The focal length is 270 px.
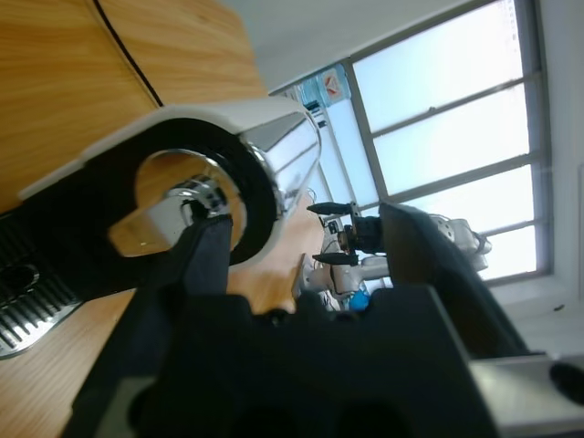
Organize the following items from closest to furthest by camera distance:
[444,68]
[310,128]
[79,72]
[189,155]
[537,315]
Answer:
[189,155], [310,128], [79,72], [444,68], [537,315]

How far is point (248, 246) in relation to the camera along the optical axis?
0.166 meters

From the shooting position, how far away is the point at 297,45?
2091mm

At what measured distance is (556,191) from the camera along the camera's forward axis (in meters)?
2.253

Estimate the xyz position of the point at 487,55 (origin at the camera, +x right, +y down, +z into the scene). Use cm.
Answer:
(142.6, -136.7, 200.4)

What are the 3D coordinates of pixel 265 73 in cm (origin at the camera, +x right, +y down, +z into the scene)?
(-26.4, -133.1, 220.8)

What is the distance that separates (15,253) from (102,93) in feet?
0.722

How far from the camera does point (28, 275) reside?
0.186m

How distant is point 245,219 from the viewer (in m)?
0.156

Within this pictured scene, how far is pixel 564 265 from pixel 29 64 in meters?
3.491

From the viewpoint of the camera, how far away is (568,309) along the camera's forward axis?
2436 mm

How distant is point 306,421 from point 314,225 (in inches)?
39.63

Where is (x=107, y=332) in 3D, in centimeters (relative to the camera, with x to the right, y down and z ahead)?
(-17.7, 8.9, 25.0)

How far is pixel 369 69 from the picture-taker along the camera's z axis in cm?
216.8

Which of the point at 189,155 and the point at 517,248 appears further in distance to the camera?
the point at 517,248

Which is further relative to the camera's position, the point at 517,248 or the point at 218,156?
the point at 517,248

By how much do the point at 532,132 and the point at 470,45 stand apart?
86.4 centimetres

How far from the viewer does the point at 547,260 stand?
257.1cm

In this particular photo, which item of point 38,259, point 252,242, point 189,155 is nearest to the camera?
point 189,155

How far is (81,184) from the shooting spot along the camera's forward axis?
167 millimetres

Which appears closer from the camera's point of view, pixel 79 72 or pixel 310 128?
pixel 310 128

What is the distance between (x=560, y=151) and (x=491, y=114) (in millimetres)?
600

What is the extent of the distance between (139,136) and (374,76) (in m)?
2.485
